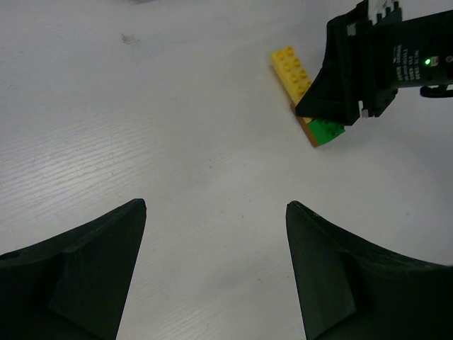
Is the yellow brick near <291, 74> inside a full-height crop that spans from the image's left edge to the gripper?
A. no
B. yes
A
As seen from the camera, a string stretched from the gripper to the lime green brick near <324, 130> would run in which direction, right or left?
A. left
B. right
B
